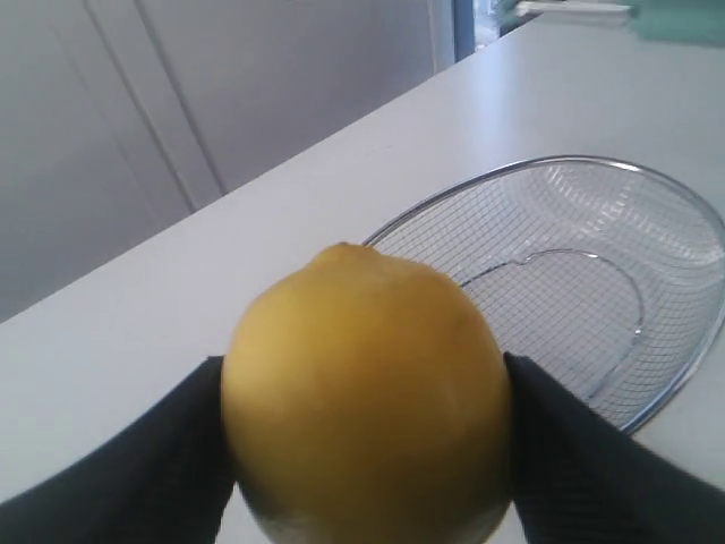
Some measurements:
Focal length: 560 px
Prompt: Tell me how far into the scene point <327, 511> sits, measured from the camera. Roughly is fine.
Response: 0.09 m

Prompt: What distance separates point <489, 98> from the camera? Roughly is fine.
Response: 0.63 m

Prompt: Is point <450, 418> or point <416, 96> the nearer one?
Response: Point <450, 418>

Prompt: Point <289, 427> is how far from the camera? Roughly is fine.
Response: 0.09 m

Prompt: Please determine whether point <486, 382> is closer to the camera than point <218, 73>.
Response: Yes

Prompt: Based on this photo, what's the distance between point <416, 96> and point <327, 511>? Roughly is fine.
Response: 0.62 m

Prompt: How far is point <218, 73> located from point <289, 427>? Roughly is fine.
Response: 0.94 m

